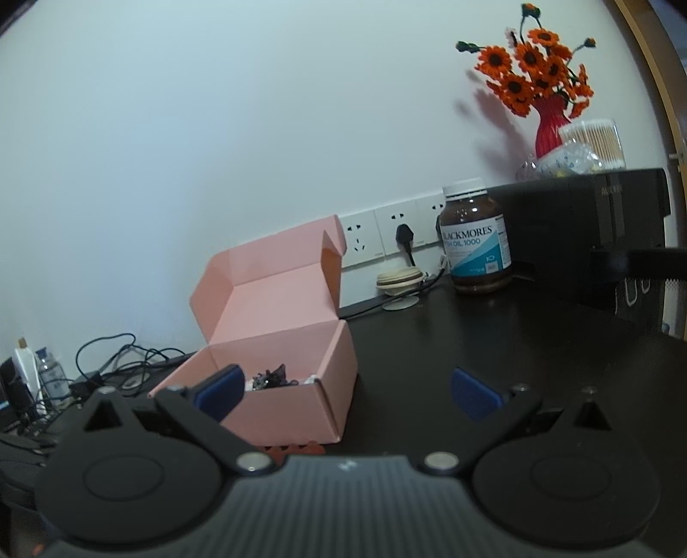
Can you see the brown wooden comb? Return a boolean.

False

Can the camera see the black plug right now? Return a boolean.

True

Find the distance between the plain white wall at (214,128) and the camera. Answer in metres. (Use N/A if it's out of view.)

Close to 0.507m.

What's the z-distance of the spot at (282,211) from the camera, in metres?

It's about 0.551m away.

